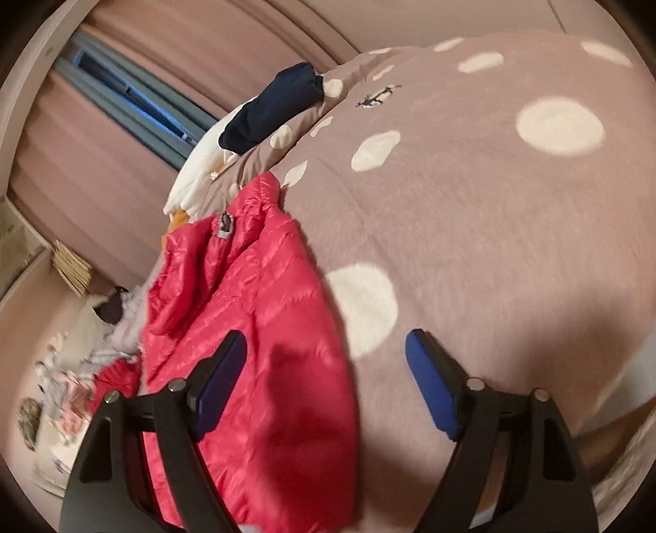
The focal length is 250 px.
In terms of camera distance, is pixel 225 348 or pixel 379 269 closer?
pixel 225 348

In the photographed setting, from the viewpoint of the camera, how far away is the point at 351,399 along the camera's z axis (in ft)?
0.373

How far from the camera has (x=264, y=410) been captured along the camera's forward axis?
0.110 meters

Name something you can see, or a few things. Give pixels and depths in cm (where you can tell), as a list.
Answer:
- navy garment [271, 105]: 55.1 cm
- blanket [493, 225]: 10.9 cm
- window [135, 99]

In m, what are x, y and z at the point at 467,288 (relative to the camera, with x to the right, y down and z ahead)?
(0.065, 0.009, 0.105)

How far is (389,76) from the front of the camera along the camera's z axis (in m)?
0.384

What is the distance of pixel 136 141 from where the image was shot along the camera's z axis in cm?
102.7

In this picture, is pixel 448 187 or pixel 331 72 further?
pixel 331 72

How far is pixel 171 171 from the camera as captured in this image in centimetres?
121.1

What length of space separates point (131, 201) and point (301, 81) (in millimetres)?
1389

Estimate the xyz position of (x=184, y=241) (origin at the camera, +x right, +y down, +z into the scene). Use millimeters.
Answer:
(-194, -37, 298)

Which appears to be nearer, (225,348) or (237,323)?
(225,348)

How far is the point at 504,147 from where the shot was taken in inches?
4.80

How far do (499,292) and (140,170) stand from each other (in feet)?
5.663

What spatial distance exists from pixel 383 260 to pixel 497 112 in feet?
0.524

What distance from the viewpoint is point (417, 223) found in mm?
150

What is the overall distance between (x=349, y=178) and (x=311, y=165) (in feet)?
0.479

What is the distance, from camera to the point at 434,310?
0.112 meters
